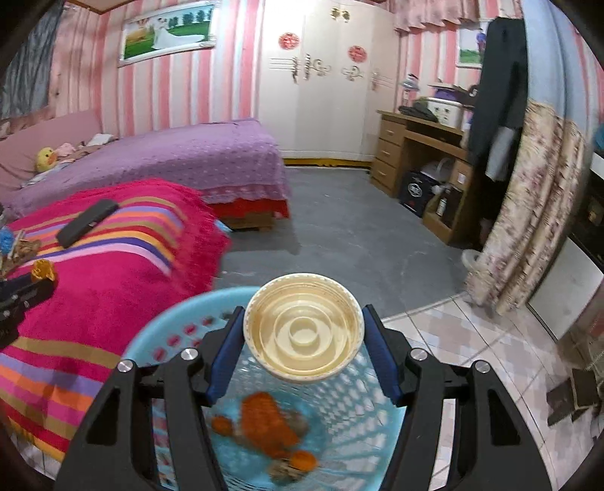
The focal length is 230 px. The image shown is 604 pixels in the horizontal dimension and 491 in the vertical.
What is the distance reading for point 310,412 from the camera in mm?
312

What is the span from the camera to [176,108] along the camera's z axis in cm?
216.5

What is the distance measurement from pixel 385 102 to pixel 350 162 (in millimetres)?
879

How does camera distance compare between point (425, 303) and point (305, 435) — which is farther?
point (425, 303)

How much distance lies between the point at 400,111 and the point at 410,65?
3.146 feet

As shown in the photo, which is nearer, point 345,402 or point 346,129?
point 345,402

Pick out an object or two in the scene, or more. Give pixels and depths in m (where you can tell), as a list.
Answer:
- purple bed (170, 159): 0.877 m
- floral curtain (529, 212)
- wooden desk (419, 151): 1.646 m
- cream plastic cup (304, 327): 0.118 m
- basket (181, 325): 0.208 m

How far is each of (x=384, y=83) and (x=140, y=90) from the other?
9.700 ft

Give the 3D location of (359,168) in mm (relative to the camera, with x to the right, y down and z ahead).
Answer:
(672, -935, 2573)

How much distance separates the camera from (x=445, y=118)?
1.392 m

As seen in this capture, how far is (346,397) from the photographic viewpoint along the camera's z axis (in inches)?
9.12

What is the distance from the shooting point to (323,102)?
208.1 centimetres

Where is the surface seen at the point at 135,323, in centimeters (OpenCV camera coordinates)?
(-19.6, 8.8, 21.0)

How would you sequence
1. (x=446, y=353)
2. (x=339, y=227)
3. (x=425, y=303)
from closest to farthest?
1. (x=446, y=353)
2. (x=425, y=303)
3. (x=339, y=227)

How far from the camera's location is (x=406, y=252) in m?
1.214

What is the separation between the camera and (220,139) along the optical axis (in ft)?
3.470

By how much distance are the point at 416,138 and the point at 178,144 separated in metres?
1.581

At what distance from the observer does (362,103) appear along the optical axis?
2.159 metres
